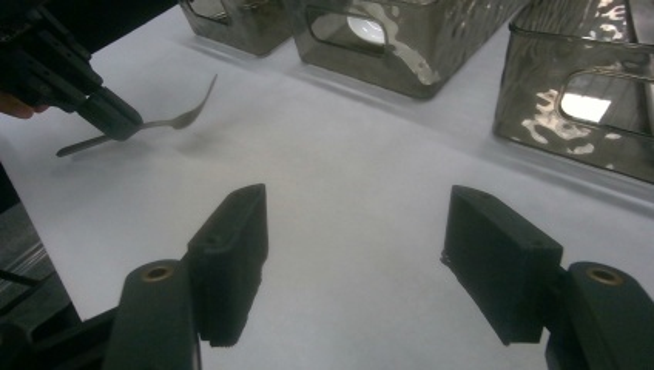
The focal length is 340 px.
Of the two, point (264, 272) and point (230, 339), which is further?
point (264, 272)

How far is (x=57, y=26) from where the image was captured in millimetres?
256

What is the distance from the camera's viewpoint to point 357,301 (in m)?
0.180

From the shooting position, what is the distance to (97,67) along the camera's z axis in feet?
1.460

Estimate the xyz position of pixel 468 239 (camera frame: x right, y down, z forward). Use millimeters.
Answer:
(38, 15, 90)

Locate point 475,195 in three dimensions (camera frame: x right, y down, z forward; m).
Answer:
(0.042, 0.003, 0.093)

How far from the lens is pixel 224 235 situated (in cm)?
6.9

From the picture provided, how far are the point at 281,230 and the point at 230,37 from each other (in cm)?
26.8

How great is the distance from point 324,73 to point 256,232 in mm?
266

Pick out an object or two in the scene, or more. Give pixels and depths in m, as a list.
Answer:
- fork (182, 121): 0.304 m

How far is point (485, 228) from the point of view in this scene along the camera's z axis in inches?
3.23

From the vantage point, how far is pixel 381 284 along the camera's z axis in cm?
18.3

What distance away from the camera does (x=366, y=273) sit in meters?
0.189

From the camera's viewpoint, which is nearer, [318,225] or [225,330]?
[225,330]

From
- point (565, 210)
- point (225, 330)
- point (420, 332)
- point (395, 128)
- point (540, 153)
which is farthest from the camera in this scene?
point (395, 128)

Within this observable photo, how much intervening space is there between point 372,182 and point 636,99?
0.163 metres

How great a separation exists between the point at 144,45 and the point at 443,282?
1.587 feet

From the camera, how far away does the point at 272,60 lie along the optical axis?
0.359 metres
